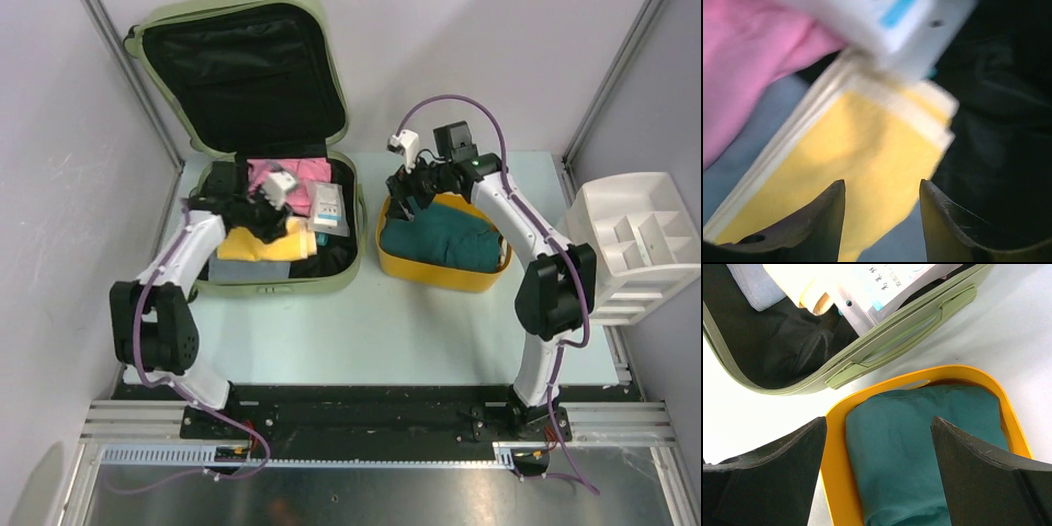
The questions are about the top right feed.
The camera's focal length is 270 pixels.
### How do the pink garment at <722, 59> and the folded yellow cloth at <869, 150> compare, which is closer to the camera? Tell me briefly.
The folded yellow cloth.

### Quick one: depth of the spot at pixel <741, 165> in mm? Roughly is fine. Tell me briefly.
It's 228 mm away.

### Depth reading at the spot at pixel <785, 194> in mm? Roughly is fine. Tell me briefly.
The spot at pixel <785, 194> sits about 206 mm away.

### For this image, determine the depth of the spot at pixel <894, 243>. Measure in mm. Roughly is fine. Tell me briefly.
The camera is 250 mm from the spot at pixel <894, 243>.

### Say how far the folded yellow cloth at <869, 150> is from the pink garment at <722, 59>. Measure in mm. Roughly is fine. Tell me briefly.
Around 155 mm, point to point.

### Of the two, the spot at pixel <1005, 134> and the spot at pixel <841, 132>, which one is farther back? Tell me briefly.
The spot at pixel <1005, 134> sits farther back.

